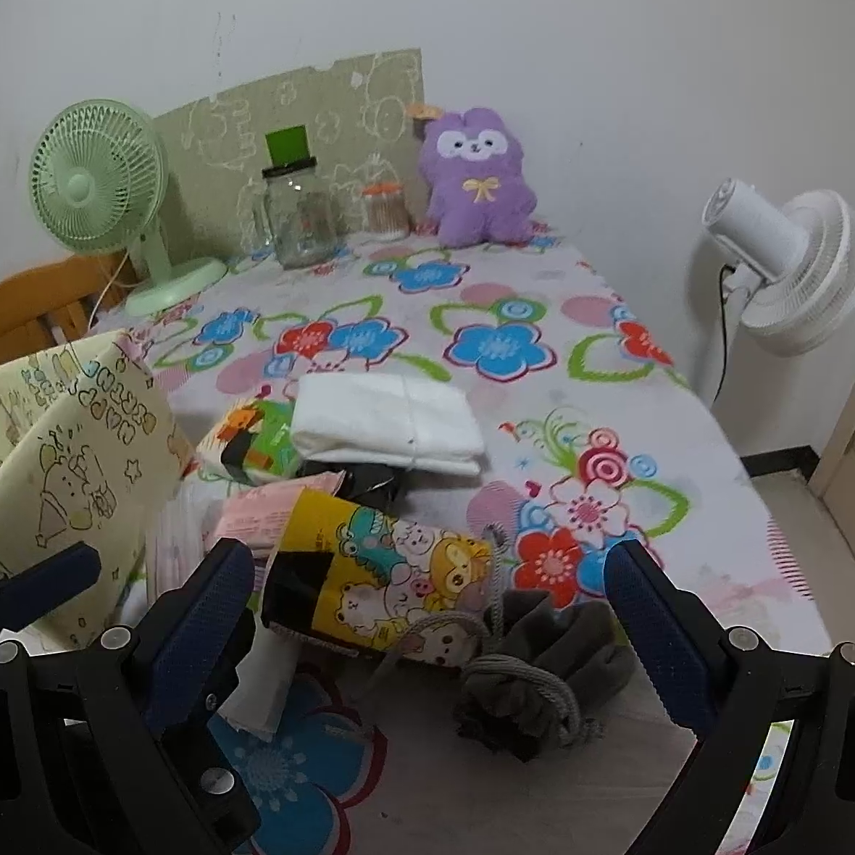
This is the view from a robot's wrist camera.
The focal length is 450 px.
Operator: After flipping this image so left swaps with right, is the white fan on the right or left?
Robot: left
Operator: Suppose each object is pasted where the other one was. Is the yellow cartoon tissue pack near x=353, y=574 now to the left or right of the white fan?
Robot: right
Operator: Would a negative result for the width of the yellow cartoon tissue pack minus the width of the purple plush indicate a calculation mistake?
Robot: no
Operator: If someone said the white fan is farther from the camera than the yellow cartoon tissue pack, would they be right or wrong?
Robot: right
Operator: If only a small patch of counter is free, is the purple plush the worse one to put there rather than the yellow cartoon tissue pack?
Robot: yes
Operator: Scanning the photo from top to bottom, do you reach the yellow cartoon tissue pack after the white fan?
Robot: yes
